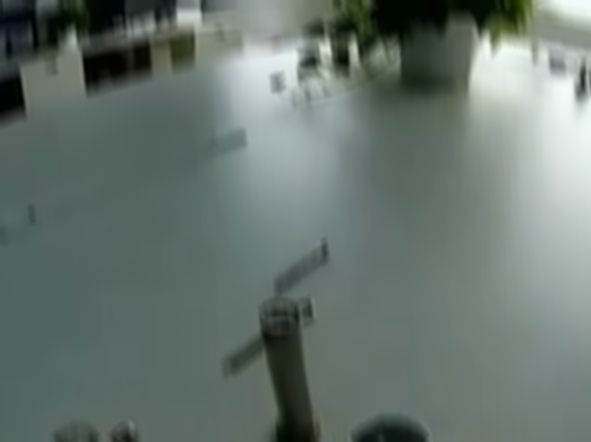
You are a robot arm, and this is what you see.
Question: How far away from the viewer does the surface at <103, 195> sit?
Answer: ~410 mm

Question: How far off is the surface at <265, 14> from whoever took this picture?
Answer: ~3624 mm

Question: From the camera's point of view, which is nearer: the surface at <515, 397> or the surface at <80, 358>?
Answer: the surface at <515, 397>

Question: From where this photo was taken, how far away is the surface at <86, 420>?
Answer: ~186 mm

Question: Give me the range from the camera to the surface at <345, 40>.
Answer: ~713 mm

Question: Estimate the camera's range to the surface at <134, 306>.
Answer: ~261 mm

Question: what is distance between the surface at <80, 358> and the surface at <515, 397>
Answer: ~221 mm

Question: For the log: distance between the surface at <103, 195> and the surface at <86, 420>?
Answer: ~264 mm

